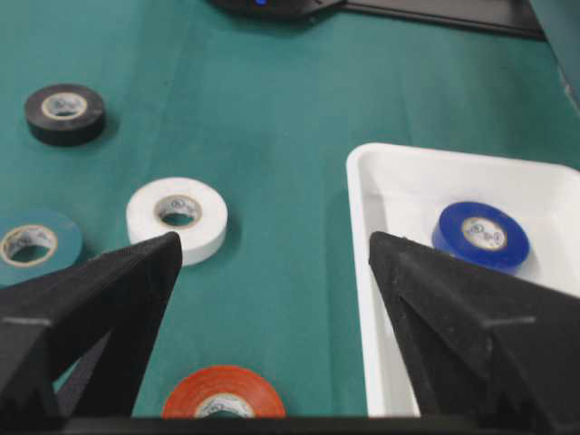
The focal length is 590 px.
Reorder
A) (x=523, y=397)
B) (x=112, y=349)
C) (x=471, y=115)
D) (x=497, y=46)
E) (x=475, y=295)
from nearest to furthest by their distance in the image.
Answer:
(x=523, y=397)
(x=475, y=295)
(x=112, y=349)
(x=471, y=115)
(x=497, y=46)

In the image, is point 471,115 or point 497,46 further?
point 497,46

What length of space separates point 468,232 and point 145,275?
0.39 metres

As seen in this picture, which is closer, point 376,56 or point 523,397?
point 523,397

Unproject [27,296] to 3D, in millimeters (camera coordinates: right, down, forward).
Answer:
(-44, 12, 100)

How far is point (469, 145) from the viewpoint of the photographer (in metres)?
0.58

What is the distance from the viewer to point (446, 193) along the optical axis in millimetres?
524

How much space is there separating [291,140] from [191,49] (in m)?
0.16

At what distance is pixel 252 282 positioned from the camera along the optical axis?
43.1cm

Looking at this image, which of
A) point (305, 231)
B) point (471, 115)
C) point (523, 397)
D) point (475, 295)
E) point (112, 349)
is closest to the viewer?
point (523, 397)

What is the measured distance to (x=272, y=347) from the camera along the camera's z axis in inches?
15.64

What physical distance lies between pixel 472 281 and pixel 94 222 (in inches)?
15.07

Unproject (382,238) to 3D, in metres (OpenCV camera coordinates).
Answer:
(0.024, 0.003, 0.147)

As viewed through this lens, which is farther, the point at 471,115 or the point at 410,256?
the point at 471,115

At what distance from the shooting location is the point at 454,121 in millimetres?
604

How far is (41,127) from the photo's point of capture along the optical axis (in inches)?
18.98

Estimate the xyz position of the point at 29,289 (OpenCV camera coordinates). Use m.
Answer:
(-0.045, 0.011, 0.104)

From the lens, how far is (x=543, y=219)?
1.741ft

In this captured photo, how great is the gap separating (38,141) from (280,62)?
0.856 feet

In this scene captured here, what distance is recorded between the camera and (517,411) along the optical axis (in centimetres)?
8.0

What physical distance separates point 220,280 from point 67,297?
0.33 meters

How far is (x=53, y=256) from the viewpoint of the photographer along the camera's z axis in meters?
0.40

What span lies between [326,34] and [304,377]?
17.00 inches
